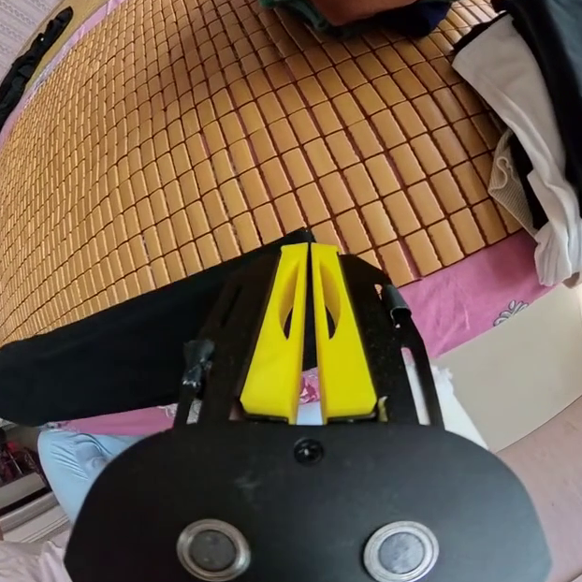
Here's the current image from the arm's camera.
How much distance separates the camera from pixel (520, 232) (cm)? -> 16.5
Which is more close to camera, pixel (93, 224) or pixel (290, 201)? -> pixel (290, 201)
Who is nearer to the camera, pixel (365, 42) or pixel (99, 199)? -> pixel (365, 42)
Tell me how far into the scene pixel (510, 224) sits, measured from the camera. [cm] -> 16.5
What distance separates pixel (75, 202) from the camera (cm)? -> 30.8
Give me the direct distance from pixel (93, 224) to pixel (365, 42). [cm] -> 39.9
